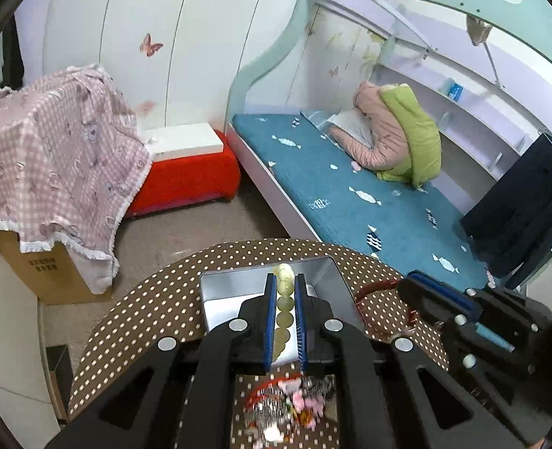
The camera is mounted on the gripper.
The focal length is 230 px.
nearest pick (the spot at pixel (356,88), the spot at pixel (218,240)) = The spot at pixel (218,240).
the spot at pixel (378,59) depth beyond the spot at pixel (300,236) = 49.1 centimeters.
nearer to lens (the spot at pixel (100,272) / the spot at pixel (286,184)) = The spot at pixel (100,272).
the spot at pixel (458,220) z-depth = 113.5 centimeters.
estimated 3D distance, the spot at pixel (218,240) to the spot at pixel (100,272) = 64.0 centimeters.
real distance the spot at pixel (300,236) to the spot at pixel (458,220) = 111.1 centimeters.
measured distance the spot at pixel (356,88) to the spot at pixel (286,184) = 126.8 centimeters.
